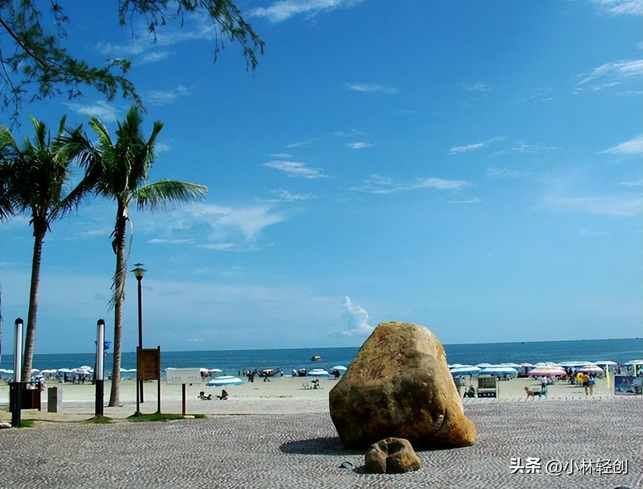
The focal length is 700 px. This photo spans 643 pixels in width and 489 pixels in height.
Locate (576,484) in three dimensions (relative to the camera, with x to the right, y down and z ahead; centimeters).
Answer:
(306, 289, 839)

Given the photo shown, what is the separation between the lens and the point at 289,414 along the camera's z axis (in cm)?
1877

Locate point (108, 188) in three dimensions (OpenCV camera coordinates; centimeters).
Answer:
(-622, -165, 2044)

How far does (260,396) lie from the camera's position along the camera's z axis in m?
37.4

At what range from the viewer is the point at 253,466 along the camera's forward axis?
33.1 ft

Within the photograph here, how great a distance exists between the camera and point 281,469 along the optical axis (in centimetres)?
980

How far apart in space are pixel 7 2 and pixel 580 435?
11.6m

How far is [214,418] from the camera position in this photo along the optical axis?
57.3 ft

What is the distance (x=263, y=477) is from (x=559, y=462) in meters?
4.17

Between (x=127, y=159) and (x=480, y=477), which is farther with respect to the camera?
(x=127, y=159)

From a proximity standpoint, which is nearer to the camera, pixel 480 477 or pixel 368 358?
pixel 480 477

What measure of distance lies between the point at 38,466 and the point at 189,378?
7595 mm

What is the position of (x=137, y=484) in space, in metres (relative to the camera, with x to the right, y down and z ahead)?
(-2.35, 3.08, 8.95)

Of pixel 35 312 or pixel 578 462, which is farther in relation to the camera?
pixel 35 312

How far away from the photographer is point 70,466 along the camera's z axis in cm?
1041

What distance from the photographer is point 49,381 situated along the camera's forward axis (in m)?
70.8

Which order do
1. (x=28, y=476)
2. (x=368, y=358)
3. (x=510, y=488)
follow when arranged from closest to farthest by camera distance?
1. (x=510, y=488)
2. (x=28, y=476)
3. (x=368, y=358)

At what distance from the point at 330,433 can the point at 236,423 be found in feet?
10.4

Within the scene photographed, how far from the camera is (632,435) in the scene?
41.3 ft

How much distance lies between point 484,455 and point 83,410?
14.9m

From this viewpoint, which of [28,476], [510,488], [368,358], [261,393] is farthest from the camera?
[261,393]

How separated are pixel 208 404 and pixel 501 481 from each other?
16592 millimetres

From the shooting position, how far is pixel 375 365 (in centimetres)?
1152
